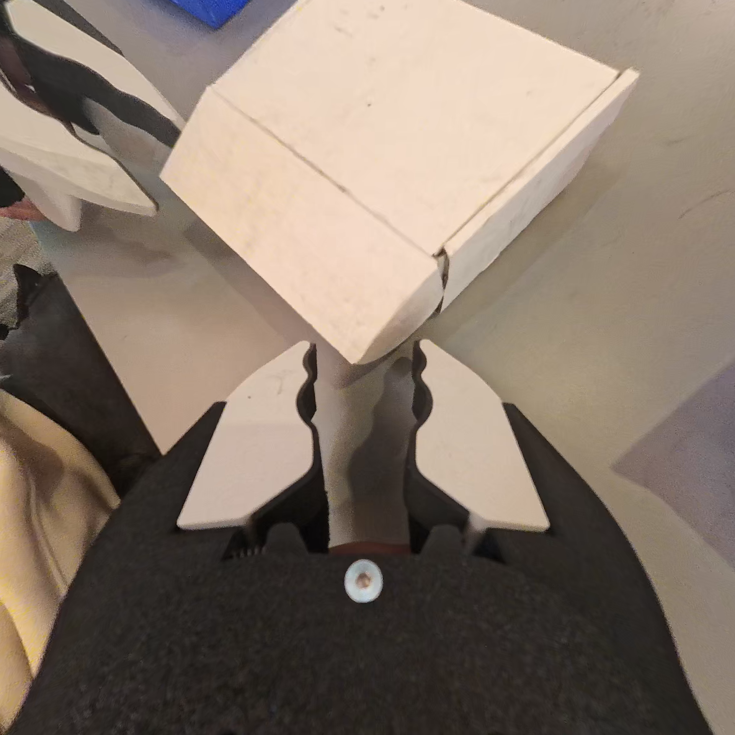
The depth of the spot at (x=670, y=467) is 13 cm.
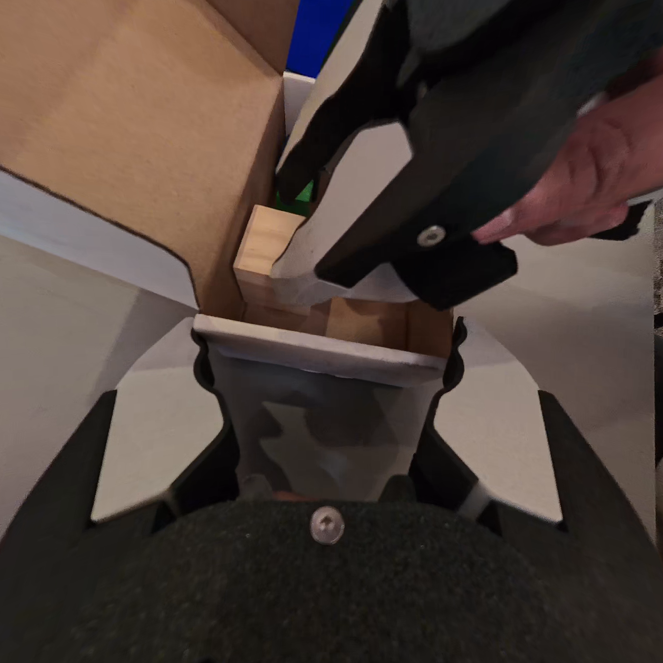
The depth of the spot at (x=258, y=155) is 14 cm.
